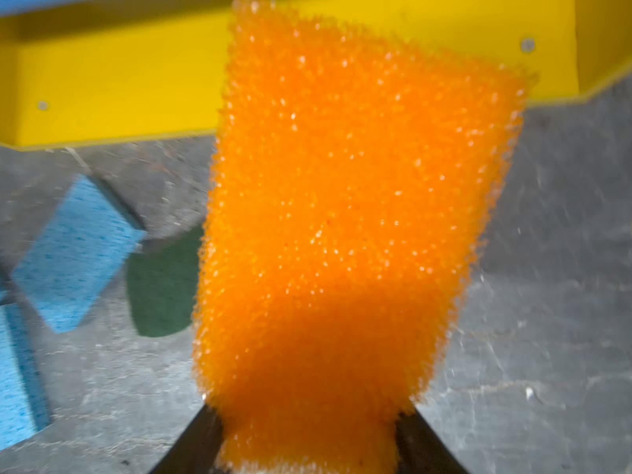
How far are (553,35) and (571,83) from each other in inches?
1.35

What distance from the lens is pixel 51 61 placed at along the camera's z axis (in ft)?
0.834

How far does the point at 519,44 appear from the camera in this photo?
0.190 meters

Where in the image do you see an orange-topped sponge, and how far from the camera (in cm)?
(350, 230), 6.1 cm

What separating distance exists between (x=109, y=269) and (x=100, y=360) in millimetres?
85

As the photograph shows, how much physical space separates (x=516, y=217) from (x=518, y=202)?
0.011 m

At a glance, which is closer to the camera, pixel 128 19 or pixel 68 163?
pixel 128 19

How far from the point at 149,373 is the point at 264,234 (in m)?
0.256

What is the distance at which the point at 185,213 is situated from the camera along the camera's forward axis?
0.241 metres

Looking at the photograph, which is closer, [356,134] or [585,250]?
[356,134]

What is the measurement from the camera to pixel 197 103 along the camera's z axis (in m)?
0.231

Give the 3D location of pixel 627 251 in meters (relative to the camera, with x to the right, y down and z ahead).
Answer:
(0.215, 0.009, 0.186)

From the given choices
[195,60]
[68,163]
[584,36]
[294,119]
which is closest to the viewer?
[294,119]

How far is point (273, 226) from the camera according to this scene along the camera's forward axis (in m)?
0.064

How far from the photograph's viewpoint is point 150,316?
21.9 centimetres

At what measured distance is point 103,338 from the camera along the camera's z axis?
0.824ft

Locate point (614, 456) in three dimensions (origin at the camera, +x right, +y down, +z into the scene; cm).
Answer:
(20.4, 14.0, 18.4)

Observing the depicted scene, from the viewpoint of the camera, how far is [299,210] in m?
0.063
